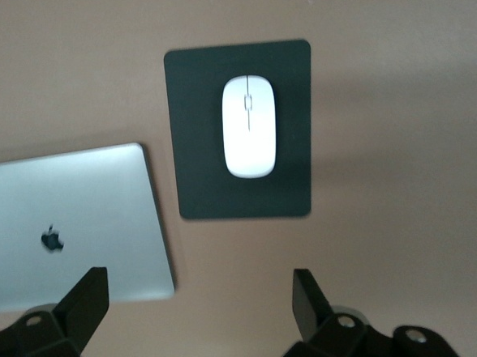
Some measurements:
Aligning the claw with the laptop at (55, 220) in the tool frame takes 8.1 inches left and 1.2 inches down.
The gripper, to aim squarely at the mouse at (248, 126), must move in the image up.
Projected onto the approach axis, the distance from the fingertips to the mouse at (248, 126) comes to 7.6 inches.
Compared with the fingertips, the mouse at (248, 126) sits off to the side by 1.6 inches right.
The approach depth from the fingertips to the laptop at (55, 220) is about 9.5 inches.
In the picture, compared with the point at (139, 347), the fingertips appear higher.
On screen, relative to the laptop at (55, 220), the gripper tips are lower.
